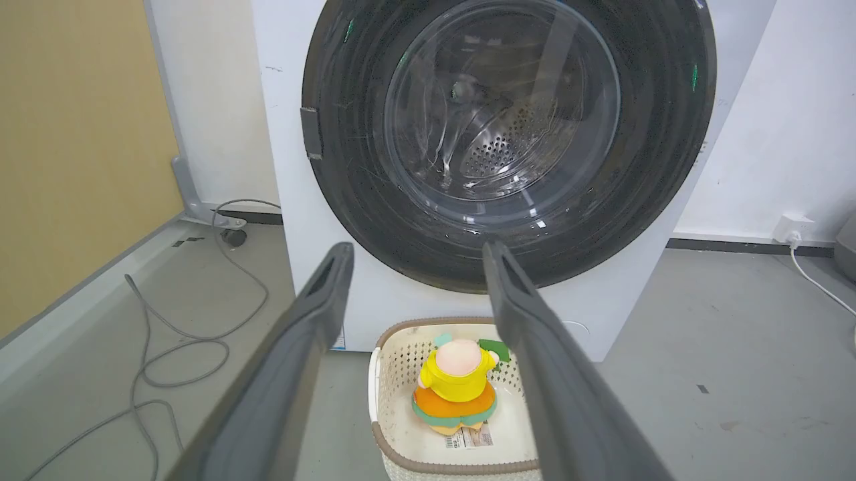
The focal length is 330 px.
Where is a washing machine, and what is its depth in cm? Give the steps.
Position in the image: (509, 121)
Endpoints: (277, 180), (696, 180)
Size in pixels = 696 - 277 = 419 px
Real size ~ 61.3 cm
Distance = focal length * real size / size in pixels = 330 * 61.3 / 419 = 48.3 cm
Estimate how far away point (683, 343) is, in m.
0.78
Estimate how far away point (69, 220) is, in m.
0.68
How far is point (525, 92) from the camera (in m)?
0.46
